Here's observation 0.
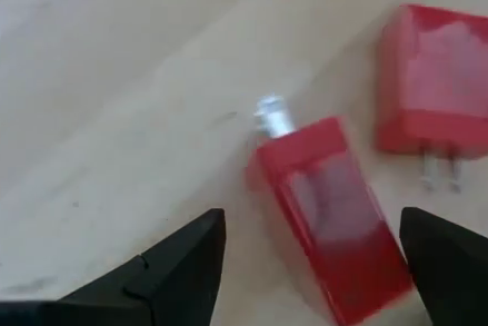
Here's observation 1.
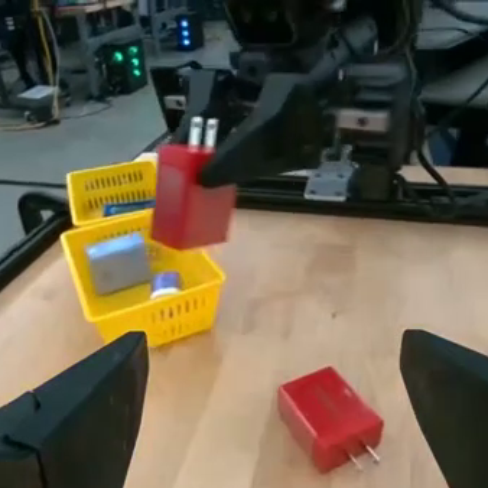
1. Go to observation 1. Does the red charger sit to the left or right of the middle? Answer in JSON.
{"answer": "right"}
